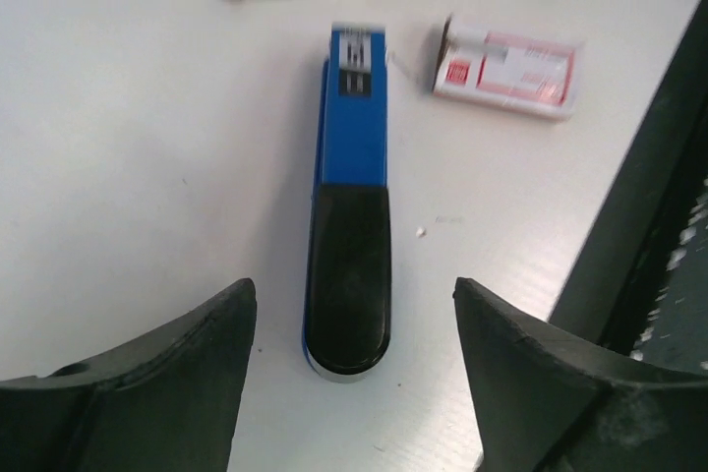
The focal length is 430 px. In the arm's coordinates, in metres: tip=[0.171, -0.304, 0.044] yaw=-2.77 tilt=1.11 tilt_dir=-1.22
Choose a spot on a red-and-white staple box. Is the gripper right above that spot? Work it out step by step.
Red-and-white staple box: at (509, 70)
Going straight down, the gripper lands at: (355, 288)
Gap right in the image ≈ 0.075 m
Gap up in the image ≈ 0.107 m
Image right, in the arm's axes = (cos(yaw), sin(yaw)) = (cos(-2.77), sin(-2.77)) = (-0.932, -0.363)
Image up, in the arm's axes = (-sin(yaw), cos(yaw)) = (0.363, -0.932)
Move = gap right · image right + gap up · image up = 0.075 · (-0.932, -0.363) + 0.107 · (0.363, -0.932) = (-0.031, -0.127) m
New position = tip + move = (0.171, -0.304) + (-0.031, -0.127) = (0.140, -0.431) m
Distance to move = √((-0.031)² + (-0.127)²) = 0.131 m
Lined up (within 0.02 m)? 0.131 ≥ 0.02, so no
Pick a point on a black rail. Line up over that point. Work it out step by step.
Black rail: at (688, 197)
Going straight down, the gripper lands at: (355, 288)
Gap right in the image ≈ 0.169 m
Gap up in the image ≈ 0.050 m
Image right, in the arm's axes = (cos(yaw), sin(yaw)) = (cos(-2.77), sin(-2.77)) = (-0.932, -0.363)
Image up, in the arm's axes = (-sin(yaw), cos(yaw)) = (0.363, -0.932)
Move = gap right · image right + gap up · image up = 0.169 · (-0.932, -0.363) + 0.050 · (0.363, -0.932) = (-0.139, -0.108) m
New position = tip + move = (0.171, -0.304) + (-0.139, -0.108) = (0.032, -0.412) m
Distance to move = √((-0.139)² + (-0.108)²) = 0.176 m
Lined up before the move (within 0.02 m)? 0.176 ≥ 0.02, so no
